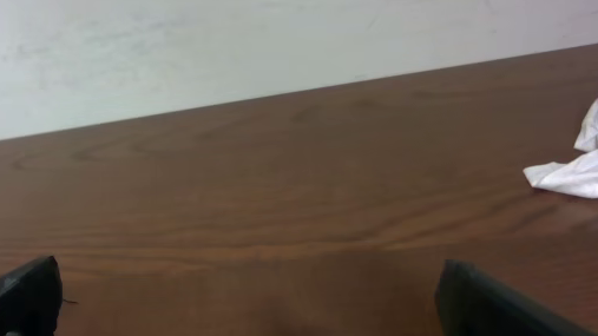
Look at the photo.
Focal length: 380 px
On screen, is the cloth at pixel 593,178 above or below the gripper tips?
above
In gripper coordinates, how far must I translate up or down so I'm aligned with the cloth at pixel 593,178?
down: 3.0 inches
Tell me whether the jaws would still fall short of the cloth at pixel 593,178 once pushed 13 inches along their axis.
no
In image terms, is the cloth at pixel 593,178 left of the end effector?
no
